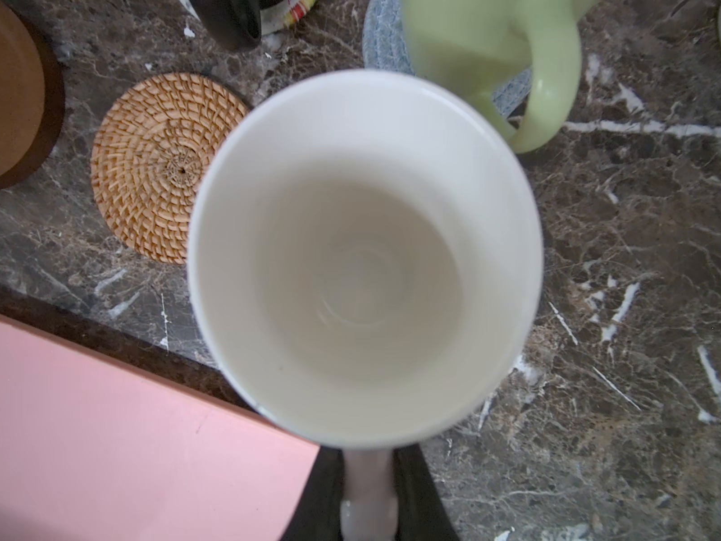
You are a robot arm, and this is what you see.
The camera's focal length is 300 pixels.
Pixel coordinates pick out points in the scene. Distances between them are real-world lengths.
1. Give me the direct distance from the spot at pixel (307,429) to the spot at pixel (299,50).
20 centimeters.
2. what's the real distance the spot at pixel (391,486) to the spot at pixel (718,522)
27 centimeters.
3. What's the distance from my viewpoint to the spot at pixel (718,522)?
18 centimeters.
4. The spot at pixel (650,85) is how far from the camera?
18 centimeters.
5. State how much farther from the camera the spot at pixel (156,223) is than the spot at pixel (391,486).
12 centimeters.
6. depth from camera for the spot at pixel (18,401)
20 centimeters.
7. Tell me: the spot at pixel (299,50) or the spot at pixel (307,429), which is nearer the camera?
The spot at pixel (307,429).
